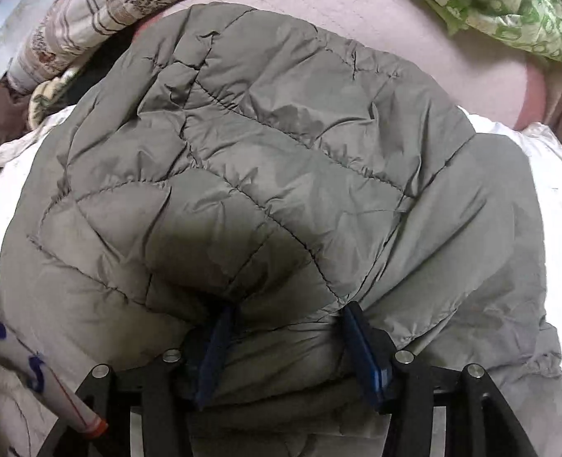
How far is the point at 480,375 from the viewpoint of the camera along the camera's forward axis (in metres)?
0.050

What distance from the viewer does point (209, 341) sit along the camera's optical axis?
0.076 metres

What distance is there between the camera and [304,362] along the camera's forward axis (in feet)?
0.306

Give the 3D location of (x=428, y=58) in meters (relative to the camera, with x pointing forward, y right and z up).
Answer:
(0.258, 0.208, 0.249)

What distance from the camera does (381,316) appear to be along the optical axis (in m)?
0.103

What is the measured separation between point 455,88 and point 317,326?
15.66 inches

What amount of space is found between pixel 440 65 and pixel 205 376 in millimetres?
429

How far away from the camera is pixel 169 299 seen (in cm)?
9.1

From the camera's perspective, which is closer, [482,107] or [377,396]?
[377,396]

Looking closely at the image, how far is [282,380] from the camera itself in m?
0.091

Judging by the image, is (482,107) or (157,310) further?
(482,107)

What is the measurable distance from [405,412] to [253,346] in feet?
0.217

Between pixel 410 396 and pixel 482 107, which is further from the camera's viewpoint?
pixel 482 107

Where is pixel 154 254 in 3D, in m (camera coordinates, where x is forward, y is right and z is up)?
(0.091, -0.050, -0.010)

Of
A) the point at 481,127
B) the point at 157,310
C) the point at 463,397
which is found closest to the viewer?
the point at 463,397

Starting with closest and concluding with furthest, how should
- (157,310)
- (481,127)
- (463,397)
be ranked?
1. (463,397)
2. (157,310)
3. (481,127)

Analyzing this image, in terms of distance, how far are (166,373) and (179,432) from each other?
0.022m

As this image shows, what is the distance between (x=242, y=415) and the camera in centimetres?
8.5

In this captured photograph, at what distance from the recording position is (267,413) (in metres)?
0.086

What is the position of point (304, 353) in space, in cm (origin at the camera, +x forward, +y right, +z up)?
(9.5, 0.9, -5.1)

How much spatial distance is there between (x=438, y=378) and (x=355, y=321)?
0.132 feet

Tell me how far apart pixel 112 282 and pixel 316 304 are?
85 mm

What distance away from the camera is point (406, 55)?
265 millimetres
